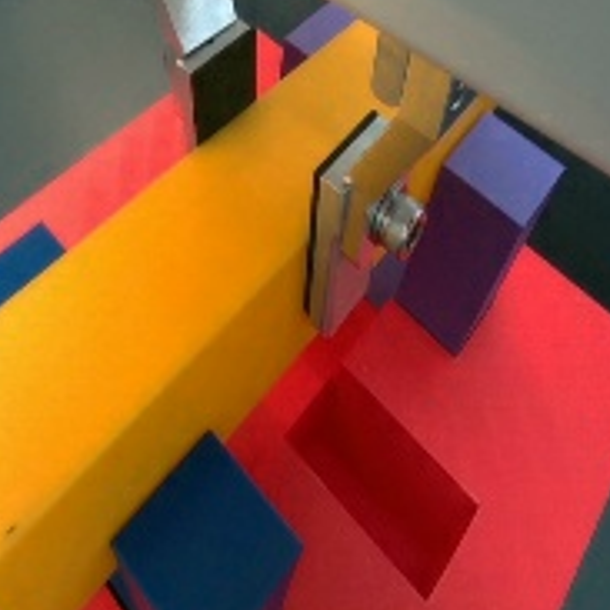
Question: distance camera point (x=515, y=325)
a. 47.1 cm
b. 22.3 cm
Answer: b

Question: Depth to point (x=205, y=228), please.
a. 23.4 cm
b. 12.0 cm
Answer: b

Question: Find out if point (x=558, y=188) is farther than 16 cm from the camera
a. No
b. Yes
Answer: b

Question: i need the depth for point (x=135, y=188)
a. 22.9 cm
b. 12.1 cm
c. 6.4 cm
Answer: a

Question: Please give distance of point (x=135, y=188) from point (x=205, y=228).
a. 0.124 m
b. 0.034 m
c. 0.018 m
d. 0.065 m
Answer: a

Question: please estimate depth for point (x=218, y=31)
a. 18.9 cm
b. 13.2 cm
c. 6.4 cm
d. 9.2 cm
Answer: b

